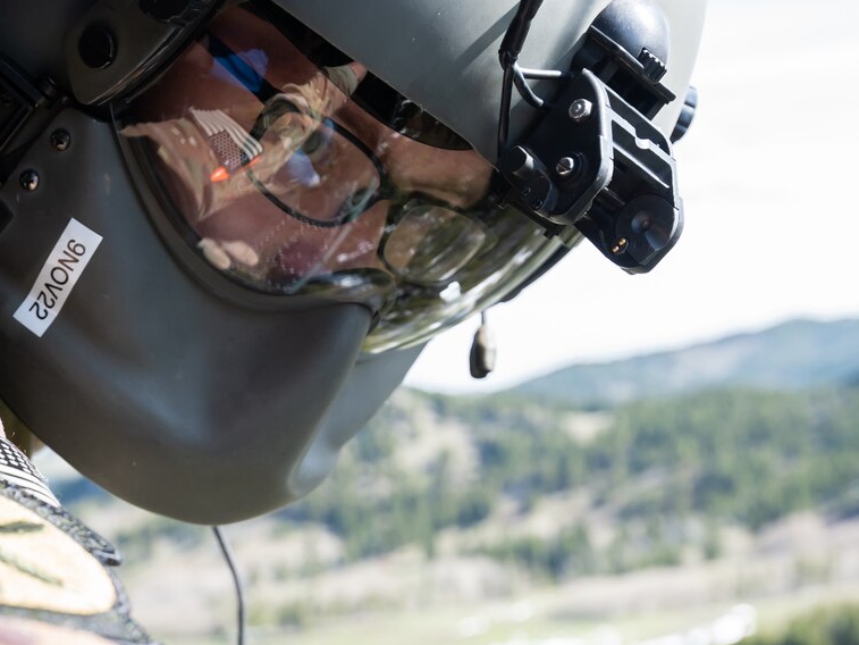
- How far from the camera would you say the black cable seen at (238, 616) is?
- about 82.0 cm
- Estimate depth: the night vision mount seen at (611, 66).
- about 64.0 cm
- From this vantage point, how far off is the spot at pixel (436, 156)?
- about 64.5 cm
- What's the camera's distance to the helmet visor seen at (325, 179)?
- about 63.4 cm
- How far away from the viewer does the flight helmet seen at (277, 27) sit?
- about 62.5 cm
